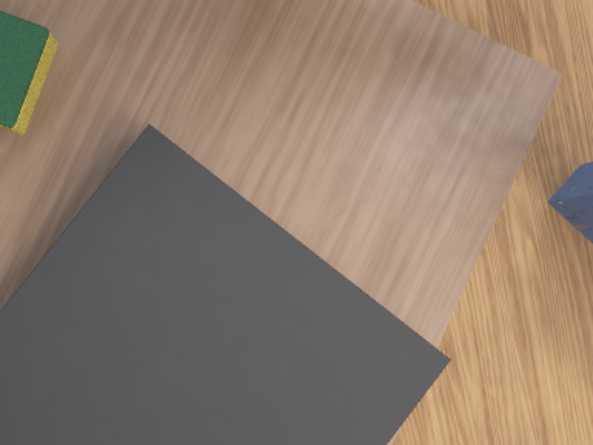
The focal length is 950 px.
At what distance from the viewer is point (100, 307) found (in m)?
0.605

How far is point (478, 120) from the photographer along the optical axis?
669 mm

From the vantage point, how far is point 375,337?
61.9cm

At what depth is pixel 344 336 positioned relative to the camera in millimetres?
617

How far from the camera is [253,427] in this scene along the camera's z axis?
0.610 metres

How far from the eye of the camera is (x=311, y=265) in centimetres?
61.7
